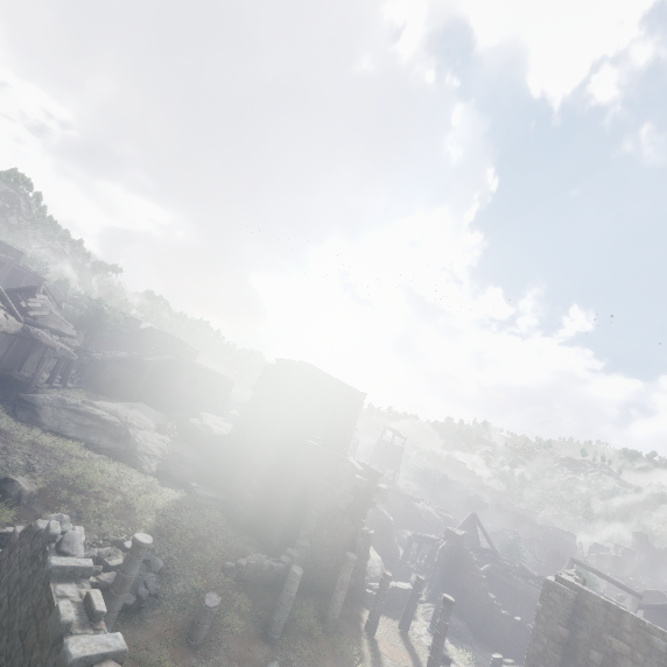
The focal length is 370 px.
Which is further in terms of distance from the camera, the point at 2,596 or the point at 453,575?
the point at 453,575

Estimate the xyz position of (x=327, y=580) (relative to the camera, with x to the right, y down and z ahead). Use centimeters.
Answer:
(-34, 1351, 2058)

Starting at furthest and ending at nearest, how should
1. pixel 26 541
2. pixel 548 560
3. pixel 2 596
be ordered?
pixel 548 560, pixel 26 541, pixel 2 596

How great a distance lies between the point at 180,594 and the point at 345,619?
363 inches

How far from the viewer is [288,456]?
24.0 m

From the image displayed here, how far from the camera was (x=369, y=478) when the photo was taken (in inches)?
878

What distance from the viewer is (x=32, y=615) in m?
7.02

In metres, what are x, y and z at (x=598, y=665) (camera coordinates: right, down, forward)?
(10.95, 13.73, 15.47)

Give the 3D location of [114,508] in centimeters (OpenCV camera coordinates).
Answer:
(-967, 781, 1677)

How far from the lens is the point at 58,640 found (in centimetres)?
602

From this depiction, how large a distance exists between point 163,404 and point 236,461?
40.1 feet

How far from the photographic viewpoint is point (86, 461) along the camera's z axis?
1979cm

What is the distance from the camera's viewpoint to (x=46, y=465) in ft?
56.4

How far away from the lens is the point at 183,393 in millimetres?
35879

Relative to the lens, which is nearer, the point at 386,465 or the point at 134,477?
the point at 134,477

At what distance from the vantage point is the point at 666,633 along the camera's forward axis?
1475 cm

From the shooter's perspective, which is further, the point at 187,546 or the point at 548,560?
the point at 548,560

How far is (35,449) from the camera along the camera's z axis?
1810 centimetres

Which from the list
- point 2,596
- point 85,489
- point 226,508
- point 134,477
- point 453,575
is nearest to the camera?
point 2,596

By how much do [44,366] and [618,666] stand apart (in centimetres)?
3323

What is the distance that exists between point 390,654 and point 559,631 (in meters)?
7.86

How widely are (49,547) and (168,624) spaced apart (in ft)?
24.5

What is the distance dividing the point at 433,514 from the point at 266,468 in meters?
38.7
